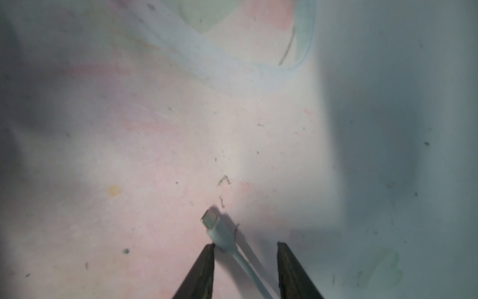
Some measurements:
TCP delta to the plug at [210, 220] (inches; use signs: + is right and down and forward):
[-0.7, -0.5, 0.3]
